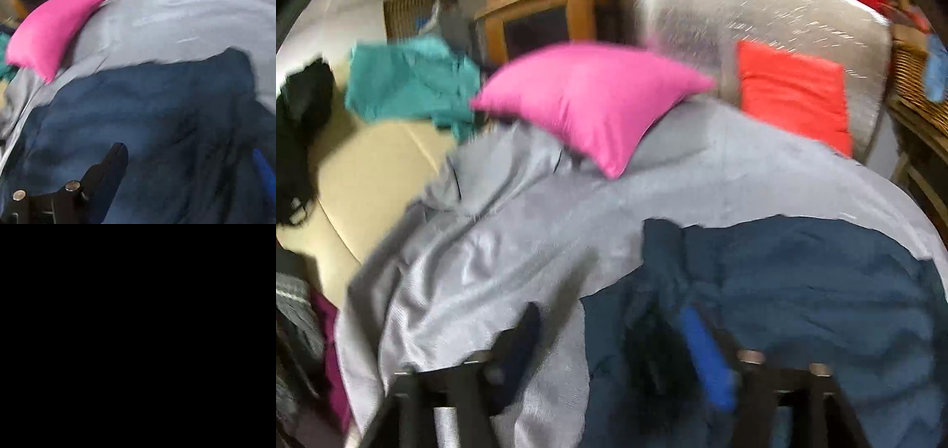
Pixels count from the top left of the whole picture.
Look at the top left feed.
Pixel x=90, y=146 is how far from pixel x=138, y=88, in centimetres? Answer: 8.8cm.
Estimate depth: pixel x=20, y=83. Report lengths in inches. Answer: 27.2in.
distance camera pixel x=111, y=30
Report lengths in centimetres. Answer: 56.5cm.
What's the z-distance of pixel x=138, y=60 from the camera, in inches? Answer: 16.5in.
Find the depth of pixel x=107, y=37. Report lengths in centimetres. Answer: 56.6cm.
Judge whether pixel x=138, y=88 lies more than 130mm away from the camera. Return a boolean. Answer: True
